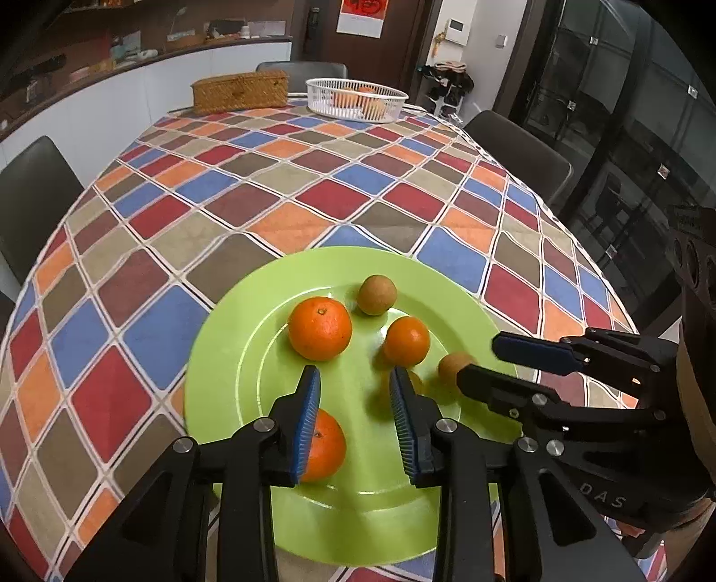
Input: What's the camera's distance to pixel column 308, row 205 (centimetres)? Return JSON.
Output: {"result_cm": 28.8}
Input: What depth does the camera see pixel column 249, row 251 at (centimetres)? Return JSON.
Output: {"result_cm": 23.3}
Input: What depth would a depth sensor at the camera report for pixel column 380, row 351 (centimetres)? Return JSON.
Output: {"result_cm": 18.8}
Input: i need the depth for the round lime-green plate seen at column 215, row 358
In centimetres, please. Return JSON.
Output: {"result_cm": 15.1}
Input: Let me know the depth of pixel column 379, row 406. In centimetres, please. Return JSON.
Output: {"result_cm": 16.5}
Input: Depth reading at pixel column 428, row 110 (centimetres)? Return JSON.
Output: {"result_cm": 160.7}
Input: Please tell me the depth of pixel column 544, row 245 as seen from the camera. In centimetres, please. Return JSON.
Output: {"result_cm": 34.0}
